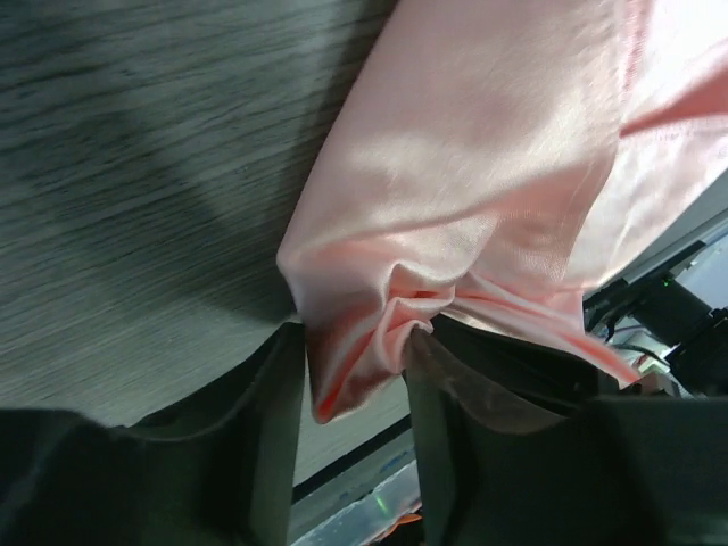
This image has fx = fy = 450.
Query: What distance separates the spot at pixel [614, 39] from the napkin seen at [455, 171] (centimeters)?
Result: about 6.1 cm
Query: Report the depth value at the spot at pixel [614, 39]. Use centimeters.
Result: about 12.8 cm
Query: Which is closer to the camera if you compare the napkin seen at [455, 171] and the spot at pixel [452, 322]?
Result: the napkin seen at [455, 171]
